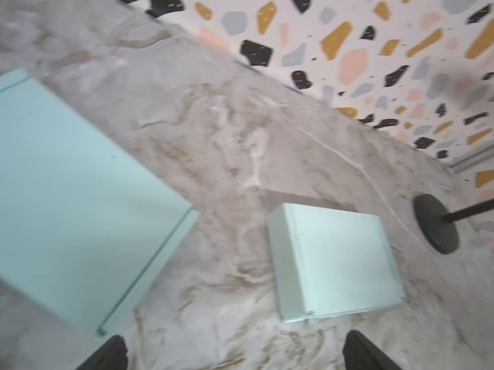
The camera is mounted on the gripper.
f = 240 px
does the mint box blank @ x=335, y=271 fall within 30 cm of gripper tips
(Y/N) Y.
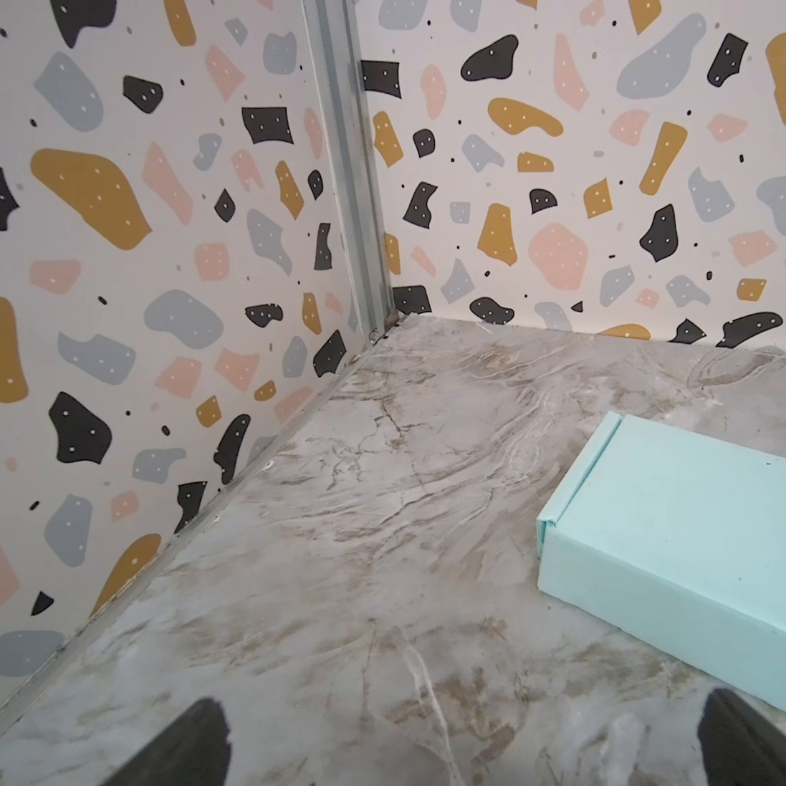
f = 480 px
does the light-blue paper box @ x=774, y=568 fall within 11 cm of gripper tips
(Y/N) N.
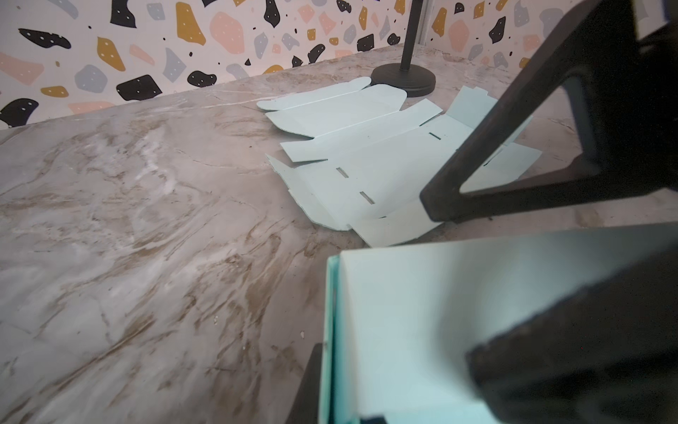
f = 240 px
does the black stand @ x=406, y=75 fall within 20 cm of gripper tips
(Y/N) N.
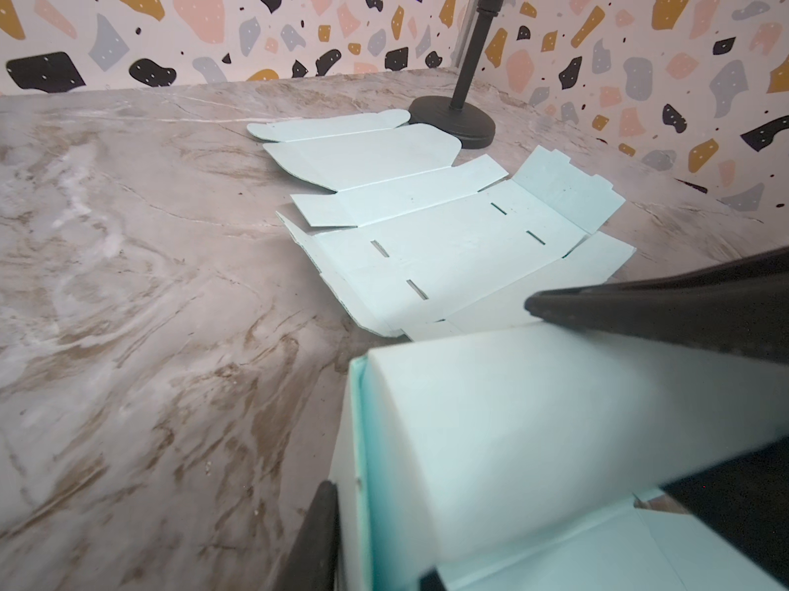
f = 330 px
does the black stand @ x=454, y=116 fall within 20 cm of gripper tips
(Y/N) N.
